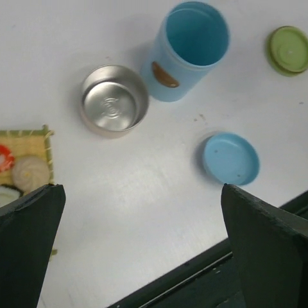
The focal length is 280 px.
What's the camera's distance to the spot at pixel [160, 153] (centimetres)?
53.0 cm
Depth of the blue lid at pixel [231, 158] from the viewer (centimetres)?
55.5 cm
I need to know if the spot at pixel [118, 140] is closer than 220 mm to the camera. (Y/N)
N
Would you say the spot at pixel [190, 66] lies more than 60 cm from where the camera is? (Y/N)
N
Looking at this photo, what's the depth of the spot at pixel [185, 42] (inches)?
20.1 in
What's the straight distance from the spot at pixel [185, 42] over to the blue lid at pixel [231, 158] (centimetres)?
23.7 cm
